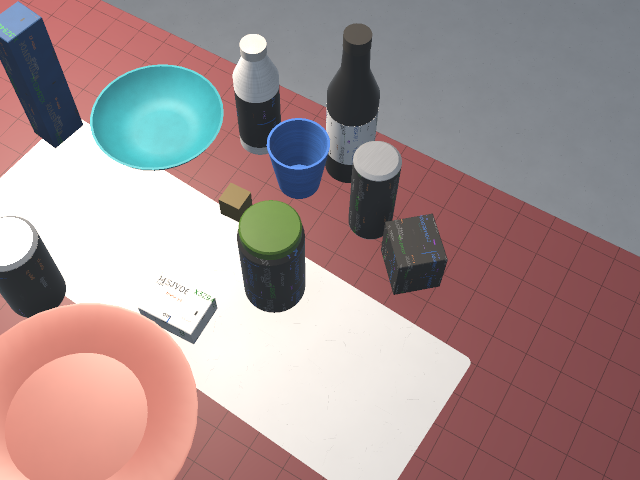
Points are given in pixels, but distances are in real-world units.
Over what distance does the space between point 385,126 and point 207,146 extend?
0.914 metres

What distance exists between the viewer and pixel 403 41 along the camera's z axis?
1995mm

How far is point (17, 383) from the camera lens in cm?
89.2

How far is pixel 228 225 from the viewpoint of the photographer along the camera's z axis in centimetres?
100.0

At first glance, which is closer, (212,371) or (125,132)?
(212,371)

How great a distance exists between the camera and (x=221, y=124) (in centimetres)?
102.8

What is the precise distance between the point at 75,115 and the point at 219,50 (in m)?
0.975

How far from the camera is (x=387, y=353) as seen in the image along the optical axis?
92.0 cm

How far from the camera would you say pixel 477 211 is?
3.328 feet

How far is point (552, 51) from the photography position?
78.13 inches

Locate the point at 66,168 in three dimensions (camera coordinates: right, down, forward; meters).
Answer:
(-0.320, -0.090, 1.039)

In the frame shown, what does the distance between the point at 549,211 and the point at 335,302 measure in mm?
945

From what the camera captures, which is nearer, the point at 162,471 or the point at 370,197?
the point at 162,471

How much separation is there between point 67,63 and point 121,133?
0.503 ft

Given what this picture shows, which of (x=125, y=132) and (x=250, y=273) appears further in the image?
(x=125, y=132)

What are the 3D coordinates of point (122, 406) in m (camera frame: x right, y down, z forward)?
(-0.212, 0.178, 0.882)

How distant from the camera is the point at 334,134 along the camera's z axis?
0.959 m
